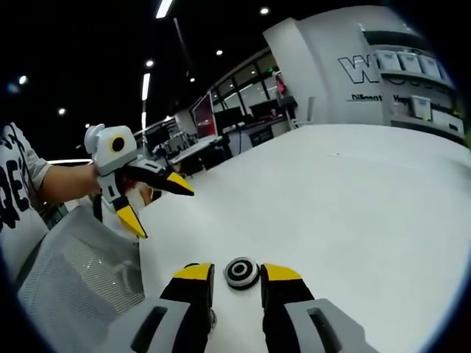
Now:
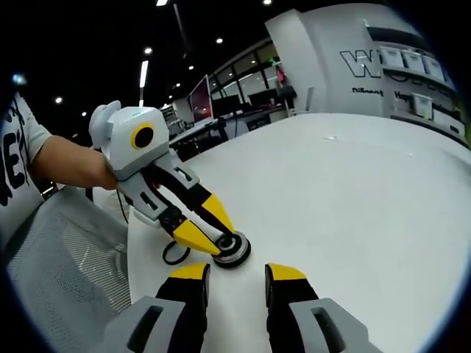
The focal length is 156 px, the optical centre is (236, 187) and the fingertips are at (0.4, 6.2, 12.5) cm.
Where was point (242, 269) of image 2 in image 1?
[252, 291]
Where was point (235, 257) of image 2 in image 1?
[247, 281]
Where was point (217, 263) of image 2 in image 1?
[229, 284]
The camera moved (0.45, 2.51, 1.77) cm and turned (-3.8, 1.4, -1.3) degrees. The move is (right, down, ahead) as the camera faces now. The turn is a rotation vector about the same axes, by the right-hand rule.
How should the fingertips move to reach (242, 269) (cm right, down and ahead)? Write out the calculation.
In image 1: (252, 291)
Lens distortion: too large to triangulate
Depth ≈ 14.3 cm
Right of the camera ≈ 0.6 cm
Down from the camera ≈ 8.4 cm
From the fingertips = (right, down, depth) - fingertips = (0.6, 8.4, 14.3) - (0.4, 6.2, 12.5) = (0.2, 2.2, 1.8) cm
Would closing now pinch that exact spot? no
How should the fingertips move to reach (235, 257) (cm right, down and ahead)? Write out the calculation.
In image 1: (247, 281)
Lens distortion: too large to triangulate
Depth ≈ 14.1 cm
Right of the camera ≈ -0.1 cm
Down from the camera ≈ 6.8 cm
From the fingertips = (right, down, depth) - fingertips = (-0.1, 6.8, 14.1) - (0.4, 6.2, 12.5) = (-0.5, 0.6, 1.6) cm
Would closing now pinch that exact spot? no
